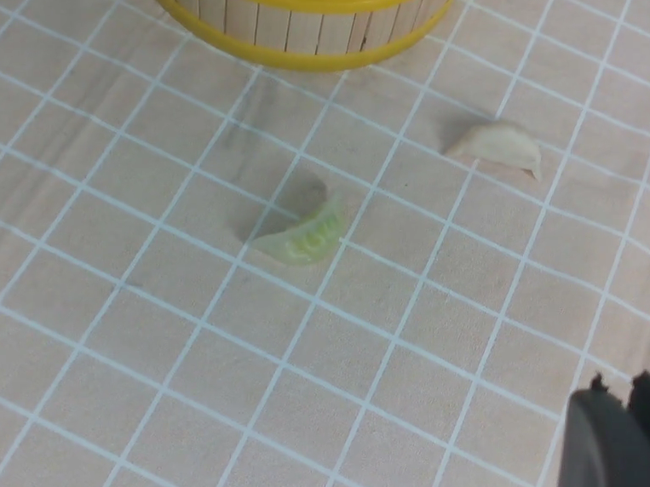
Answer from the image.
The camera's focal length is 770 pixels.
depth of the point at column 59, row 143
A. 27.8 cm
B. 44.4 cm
B. 44.4 cm
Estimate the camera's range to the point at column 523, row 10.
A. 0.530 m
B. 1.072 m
A. 0.530 m
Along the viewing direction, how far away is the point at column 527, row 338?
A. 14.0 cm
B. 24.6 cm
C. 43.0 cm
C. 43.0 cm
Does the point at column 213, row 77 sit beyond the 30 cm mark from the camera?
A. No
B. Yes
B. Yes
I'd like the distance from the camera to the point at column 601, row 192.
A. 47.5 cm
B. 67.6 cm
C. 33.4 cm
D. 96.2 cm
A. 47.5 cm
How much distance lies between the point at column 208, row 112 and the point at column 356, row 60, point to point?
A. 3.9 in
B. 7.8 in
A. 3.9 in
